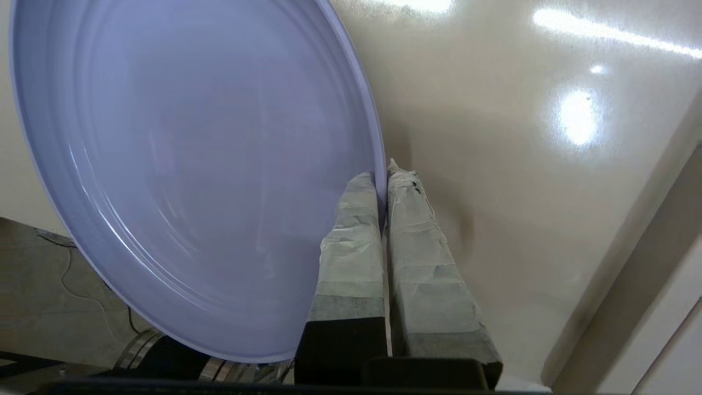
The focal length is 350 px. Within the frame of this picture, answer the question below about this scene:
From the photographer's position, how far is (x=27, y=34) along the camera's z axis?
0.535 ft

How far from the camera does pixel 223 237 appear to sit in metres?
0.198

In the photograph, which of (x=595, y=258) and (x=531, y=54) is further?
(x=595, y=258)

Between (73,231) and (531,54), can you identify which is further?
(73,231)

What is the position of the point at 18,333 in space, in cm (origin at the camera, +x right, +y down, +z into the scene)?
(-170.4, 67.9, 180.7)

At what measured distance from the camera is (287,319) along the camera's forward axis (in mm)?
179

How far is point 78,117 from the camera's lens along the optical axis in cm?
18.9

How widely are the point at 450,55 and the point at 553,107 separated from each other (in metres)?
0.054

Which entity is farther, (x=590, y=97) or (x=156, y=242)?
(x=156, y=242)

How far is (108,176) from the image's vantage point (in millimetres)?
199

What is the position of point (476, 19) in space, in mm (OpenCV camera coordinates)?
(56, -81, 159)

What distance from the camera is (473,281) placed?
0.205 m

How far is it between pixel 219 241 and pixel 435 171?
125 mm

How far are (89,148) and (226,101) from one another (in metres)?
0.092

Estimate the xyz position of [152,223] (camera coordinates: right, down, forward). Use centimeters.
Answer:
(-11.6, 1.4, 20.4)

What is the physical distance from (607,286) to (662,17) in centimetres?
13.1

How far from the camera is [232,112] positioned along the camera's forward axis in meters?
0.170

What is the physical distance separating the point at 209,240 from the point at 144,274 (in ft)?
0.147

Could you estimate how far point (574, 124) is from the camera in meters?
0.167

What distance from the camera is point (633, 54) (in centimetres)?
15.3

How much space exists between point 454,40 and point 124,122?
174 mm
